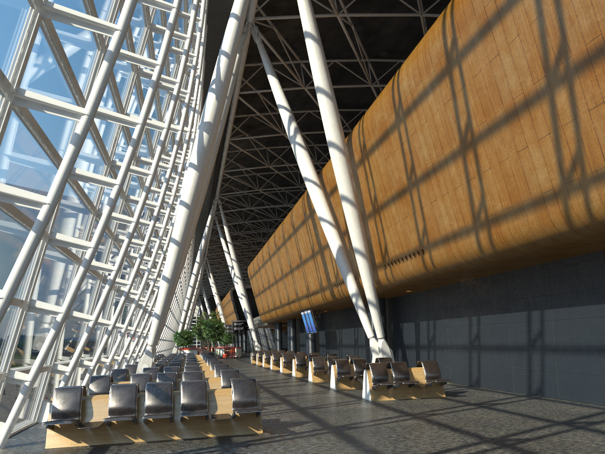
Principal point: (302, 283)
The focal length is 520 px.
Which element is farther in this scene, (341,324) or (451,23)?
(341,324)

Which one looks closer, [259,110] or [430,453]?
[430,453]

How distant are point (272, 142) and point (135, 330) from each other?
26883mm

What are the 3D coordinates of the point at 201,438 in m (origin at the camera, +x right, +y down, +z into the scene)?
(-1.56, 2.41, 8.09)

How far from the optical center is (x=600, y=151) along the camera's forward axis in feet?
25.1

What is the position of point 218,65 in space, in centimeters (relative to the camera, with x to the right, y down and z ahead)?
(-246, -635, 1520)

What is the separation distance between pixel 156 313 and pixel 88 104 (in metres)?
10.2

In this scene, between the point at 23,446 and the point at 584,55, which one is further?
the point at 23,446

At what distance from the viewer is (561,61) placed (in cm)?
789

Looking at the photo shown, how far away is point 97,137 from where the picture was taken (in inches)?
382

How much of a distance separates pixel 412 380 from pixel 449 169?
502 cm

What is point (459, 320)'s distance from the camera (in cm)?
1559

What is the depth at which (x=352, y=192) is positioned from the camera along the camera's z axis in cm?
1637

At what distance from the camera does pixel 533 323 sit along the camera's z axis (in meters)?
12.3

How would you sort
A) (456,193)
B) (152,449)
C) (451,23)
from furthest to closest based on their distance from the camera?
(456,193), (451,23), (152,449)

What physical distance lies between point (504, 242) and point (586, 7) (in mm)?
4364

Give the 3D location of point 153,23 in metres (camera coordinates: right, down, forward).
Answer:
(-3.39, -5.90, 11.83)

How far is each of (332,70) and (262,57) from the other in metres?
11.5

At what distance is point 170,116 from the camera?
11.6m

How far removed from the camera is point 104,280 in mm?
13559

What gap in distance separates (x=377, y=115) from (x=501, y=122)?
524 centimetres

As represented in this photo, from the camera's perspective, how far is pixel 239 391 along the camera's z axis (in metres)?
8.49

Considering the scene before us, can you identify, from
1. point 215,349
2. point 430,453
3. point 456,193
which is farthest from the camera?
point 215,349
